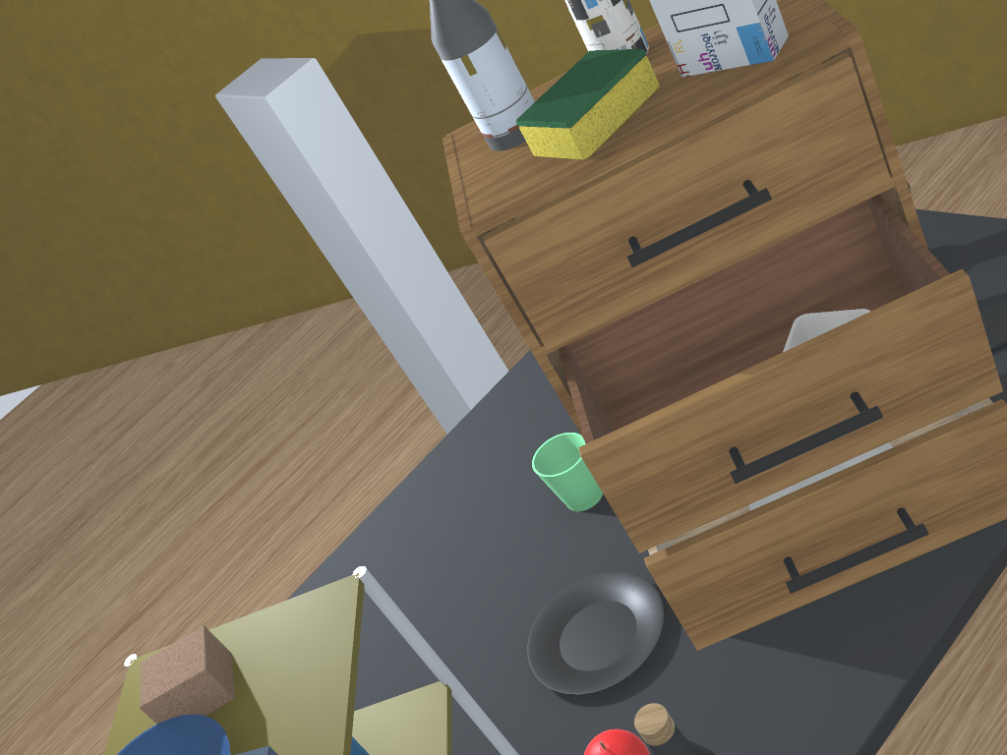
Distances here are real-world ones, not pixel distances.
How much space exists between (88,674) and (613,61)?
9.777 feet

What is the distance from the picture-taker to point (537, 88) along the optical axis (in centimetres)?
115.9

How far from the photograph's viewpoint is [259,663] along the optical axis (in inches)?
41.71

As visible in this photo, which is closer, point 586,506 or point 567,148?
point 567,148

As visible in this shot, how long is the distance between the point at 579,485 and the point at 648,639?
0.843ft

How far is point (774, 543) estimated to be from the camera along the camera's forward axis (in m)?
1.04

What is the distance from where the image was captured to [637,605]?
1380 mm

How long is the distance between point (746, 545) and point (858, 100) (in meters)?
0.39

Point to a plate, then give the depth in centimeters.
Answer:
(595, 632), 138.5 centimeters

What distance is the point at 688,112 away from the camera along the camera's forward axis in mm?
977

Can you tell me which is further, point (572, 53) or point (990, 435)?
point (572, 53)

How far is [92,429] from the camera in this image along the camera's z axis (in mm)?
4632

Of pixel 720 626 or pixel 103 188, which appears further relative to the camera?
pixel 103 188

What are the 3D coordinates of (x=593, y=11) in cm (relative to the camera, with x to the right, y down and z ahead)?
(8.1, -33.1, 105.5)

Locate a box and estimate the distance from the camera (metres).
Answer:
(187, 677), 1.017 metres

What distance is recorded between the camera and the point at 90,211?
442.1 cm

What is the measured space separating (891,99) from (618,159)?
2.73 m

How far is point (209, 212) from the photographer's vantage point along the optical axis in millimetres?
4296

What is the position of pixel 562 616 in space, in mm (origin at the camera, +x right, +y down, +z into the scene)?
(73, 292, 1422)
